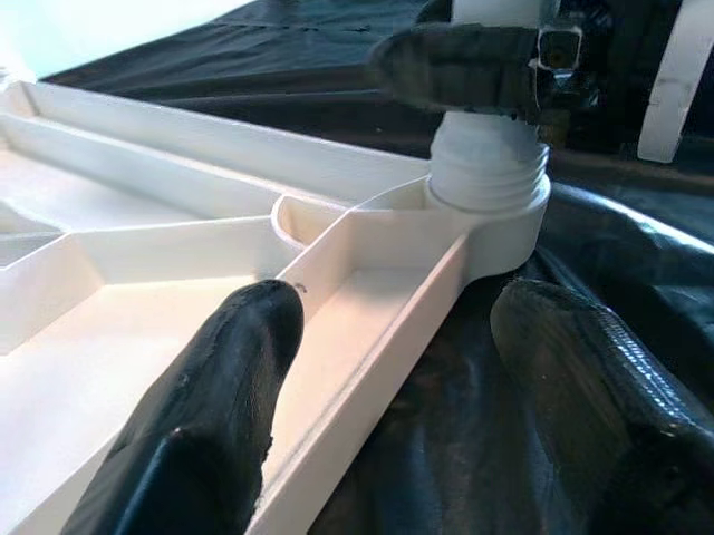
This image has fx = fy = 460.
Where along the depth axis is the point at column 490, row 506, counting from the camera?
Around 13.3 cm

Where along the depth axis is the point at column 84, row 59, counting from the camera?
Around 57.9 cm

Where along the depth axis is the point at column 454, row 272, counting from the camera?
Around 17.7 cm

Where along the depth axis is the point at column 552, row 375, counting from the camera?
Around 7.7 cm

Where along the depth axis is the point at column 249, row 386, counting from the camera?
Around 6.7 cm

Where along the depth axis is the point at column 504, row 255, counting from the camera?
Around 19.1 cm

